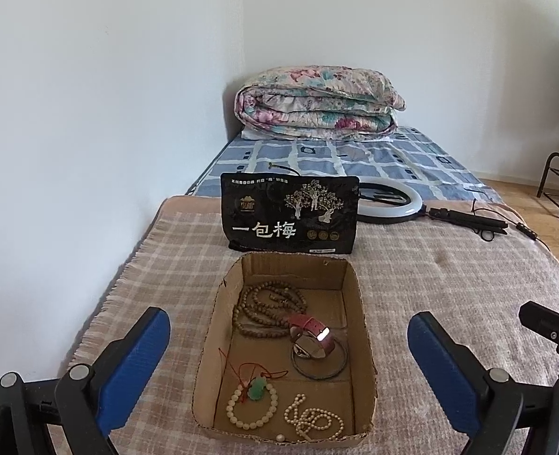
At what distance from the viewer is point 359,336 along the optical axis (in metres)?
0.320

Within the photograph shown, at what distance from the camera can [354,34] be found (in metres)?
1.369

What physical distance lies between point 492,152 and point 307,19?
61.03 inches

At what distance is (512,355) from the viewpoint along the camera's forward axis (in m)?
0.293

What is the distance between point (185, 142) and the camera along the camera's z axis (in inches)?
31.20

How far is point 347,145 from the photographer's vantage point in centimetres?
116.6

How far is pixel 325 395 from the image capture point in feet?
0.950

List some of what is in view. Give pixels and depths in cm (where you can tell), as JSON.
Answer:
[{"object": "red-strapped watch", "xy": [314, 336], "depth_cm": 30.8}, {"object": "cream bead bracelet", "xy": [252, 406]}, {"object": "pearl necklace", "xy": [314, 422]}, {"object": "shallow cardboard box", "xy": [355, 304], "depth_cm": 35.6}, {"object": "folded floral quilt", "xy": [318, 104], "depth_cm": 117.1}, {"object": "dark bangle", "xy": [321, 363]}]

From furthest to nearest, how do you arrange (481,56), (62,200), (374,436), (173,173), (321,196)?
(481,56), (173,173), (321,196), (62,200), (374,436)

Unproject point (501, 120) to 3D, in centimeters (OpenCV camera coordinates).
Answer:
(156.2, -76.0, 149.2)

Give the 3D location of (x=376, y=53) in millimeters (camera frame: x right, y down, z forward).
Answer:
(565, -1026, 1418)

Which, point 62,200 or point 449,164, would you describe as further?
point 449,164

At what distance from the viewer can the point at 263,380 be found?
0.976ft

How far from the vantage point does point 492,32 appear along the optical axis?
1.176 meters

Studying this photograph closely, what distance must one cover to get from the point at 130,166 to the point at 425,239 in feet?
2.065

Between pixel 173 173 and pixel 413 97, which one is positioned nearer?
pixel 173 173

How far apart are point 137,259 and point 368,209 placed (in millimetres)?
487

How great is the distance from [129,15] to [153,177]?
380mm
